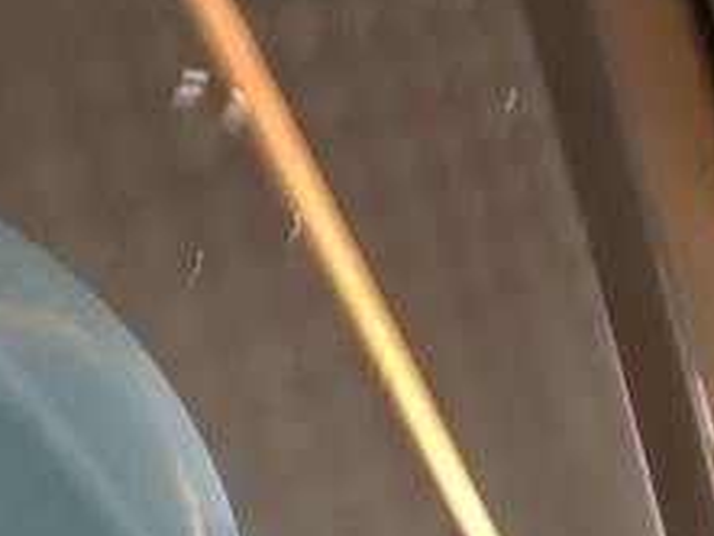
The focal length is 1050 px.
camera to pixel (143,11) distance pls 0.224 m
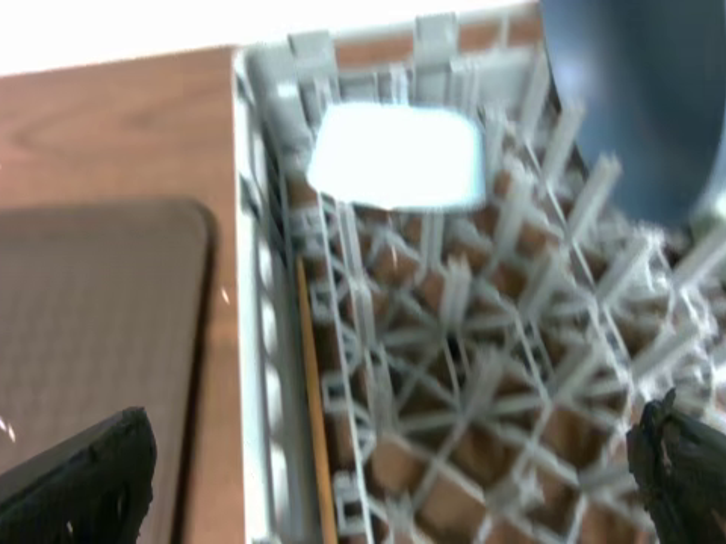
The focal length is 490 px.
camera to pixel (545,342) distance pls 0.305 m
